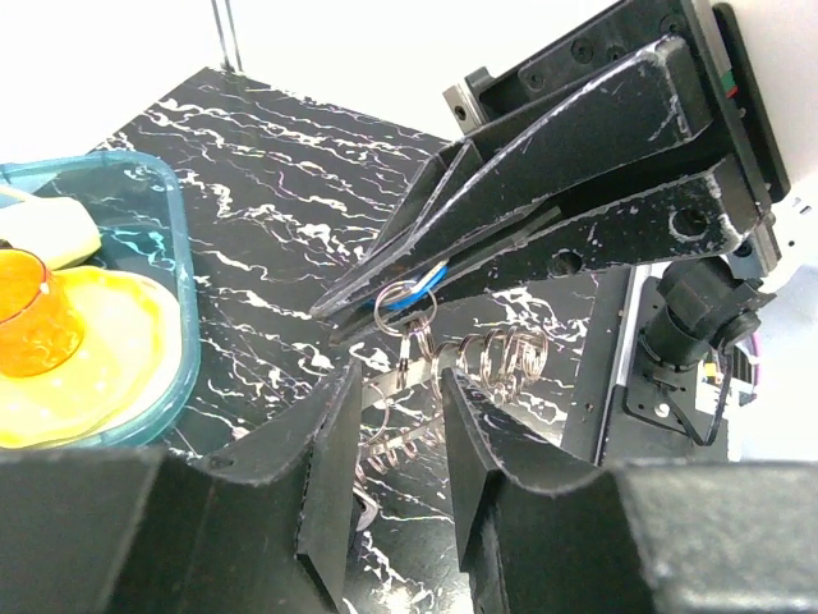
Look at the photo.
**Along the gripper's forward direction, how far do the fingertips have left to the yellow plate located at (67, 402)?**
14.4 cm

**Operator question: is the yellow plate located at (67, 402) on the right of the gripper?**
No

